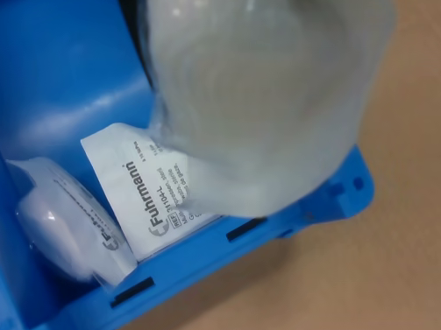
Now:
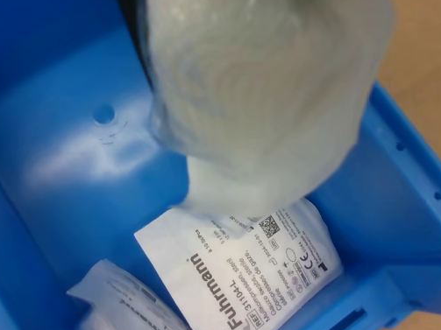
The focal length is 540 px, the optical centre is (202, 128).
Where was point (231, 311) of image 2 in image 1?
[155, 211]
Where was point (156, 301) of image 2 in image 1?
[92, 198]
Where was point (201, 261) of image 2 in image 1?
[134, 168]
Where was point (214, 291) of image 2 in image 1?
[142, 194]
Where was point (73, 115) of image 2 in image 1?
[43, 38]
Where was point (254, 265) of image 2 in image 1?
[181, 177]
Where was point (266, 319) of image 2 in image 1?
[184, 222]
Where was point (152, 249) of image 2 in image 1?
[94, 153]
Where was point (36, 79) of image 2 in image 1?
[14, 2]
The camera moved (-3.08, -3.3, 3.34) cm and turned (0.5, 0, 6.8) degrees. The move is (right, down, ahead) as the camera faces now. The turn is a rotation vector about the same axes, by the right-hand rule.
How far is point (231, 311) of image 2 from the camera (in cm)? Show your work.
Same point in image 1: (155, 211)
Lens distortion: small
With the camera's turn undone = (155, 211) rotated by (-0.5, 0, -6.8) degrees = (165, 221)
Disparity in y = 221 − 311 = -90 px
Pixels from centre = 221 − 128 = 93 px
Depth = (focal length × move down − pixels from centre × move ahead) ÷ disparity = (540 × (-3.3) − 93 × 3.34) ÷ (-90) = (-1782 − 310.62) ÷ (-90) = -2092.62 ÷ (-90) = 23.3 cm
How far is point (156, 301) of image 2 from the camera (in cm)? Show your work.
Same point in image 1: (92, 198)
Lens distortion: small
With the camera's turn undone = (92, 198) rotated by (-0.5, 0, -6.8) degrees = (101, 215)
Disparity in y = 215 − 301 = -86 px
Pixels from centre = 215 − 128 = 87 px
Depth = (focal length × move down − pixels from centre × move ahead) ÷ disparity = (540 × (-3.3) − 87 × 3.34) ÷ (-86) = (-1782 − 290.58) ÷ (-86) = -2072.58 ÷ (-86) = 24.1 cm
